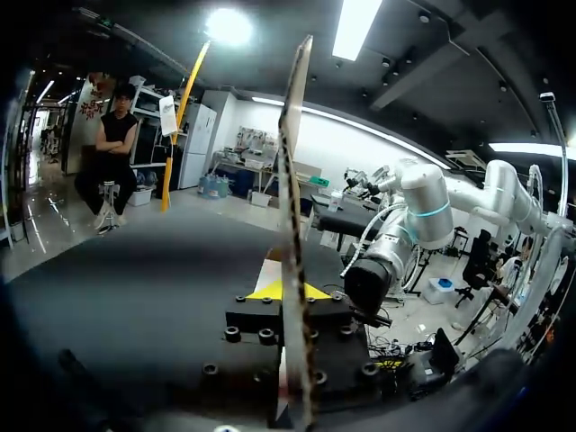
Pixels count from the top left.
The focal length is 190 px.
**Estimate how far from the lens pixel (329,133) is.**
About 4.60 m.

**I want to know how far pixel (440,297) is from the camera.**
About 1.59 m.

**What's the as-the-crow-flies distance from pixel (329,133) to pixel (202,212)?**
About 4.61 m.

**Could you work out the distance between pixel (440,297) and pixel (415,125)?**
About 4.52 m.

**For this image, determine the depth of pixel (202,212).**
About 0.71 m.

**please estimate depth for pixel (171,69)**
About 2.78 m.

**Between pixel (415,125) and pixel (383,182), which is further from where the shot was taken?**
Pixel (415,125).

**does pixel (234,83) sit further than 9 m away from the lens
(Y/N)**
N.

